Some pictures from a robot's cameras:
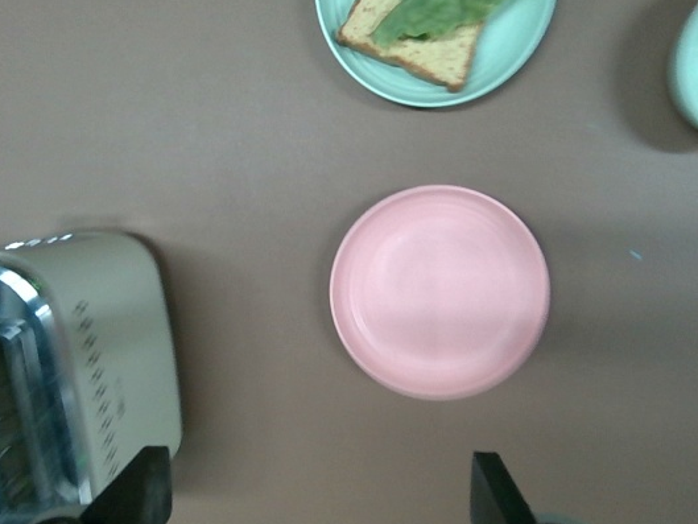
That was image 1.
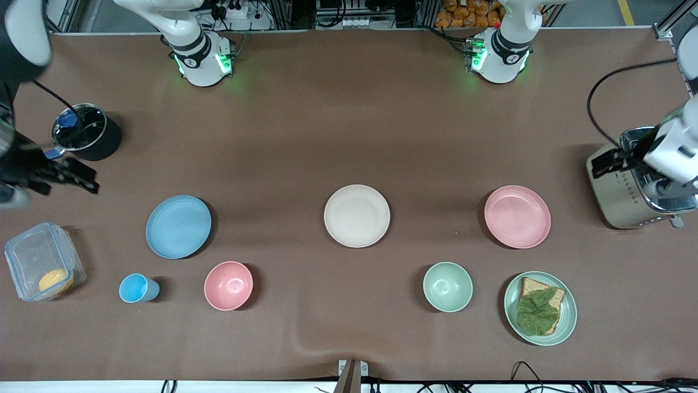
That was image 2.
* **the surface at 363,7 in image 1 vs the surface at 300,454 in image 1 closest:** the surface at 363,7 in image 1
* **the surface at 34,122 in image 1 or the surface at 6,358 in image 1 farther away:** the surface at 34,122 in image 1
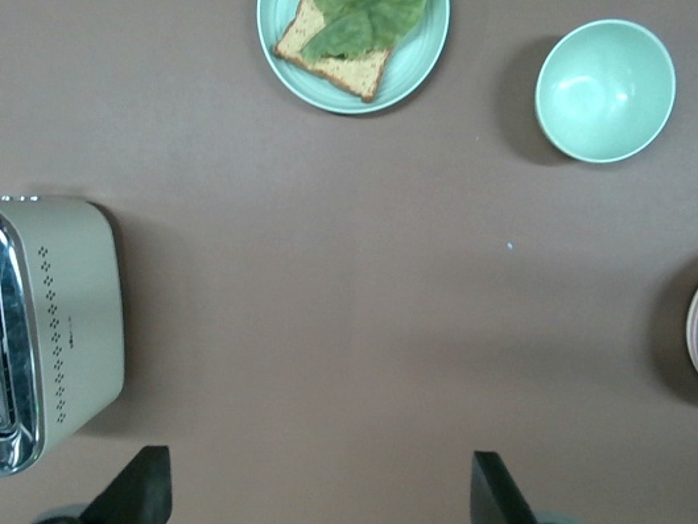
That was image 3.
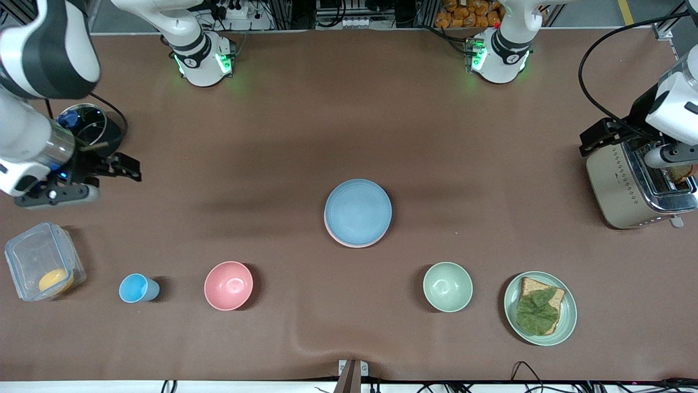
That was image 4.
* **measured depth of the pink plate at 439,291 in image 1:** 48.8 centimetres
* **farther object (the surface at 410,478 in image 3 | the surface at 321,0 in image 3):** the surface at 410,478 in image 3
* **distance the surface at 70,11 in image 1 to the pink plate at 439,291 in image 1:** 43.3 centimetres
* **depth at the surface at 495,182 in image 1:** 47.1 centimetres
